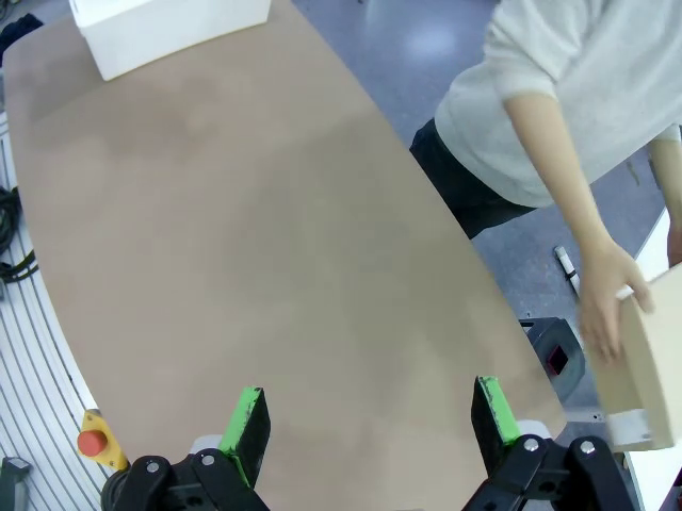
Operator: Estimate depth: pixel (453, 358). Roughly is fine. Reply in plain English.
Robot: Pixel (453, 358) has a depth from the camera of 54 centimeters.
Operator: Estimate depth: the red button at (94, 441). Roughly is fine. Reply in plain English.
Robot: The red button at (94, 441) has a depth from the camera of 41 centimeters.
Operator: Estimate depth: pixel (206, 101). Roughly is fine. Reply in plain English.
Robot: Pixel (206, 101) has a depth from the camera of 56 centimeters.
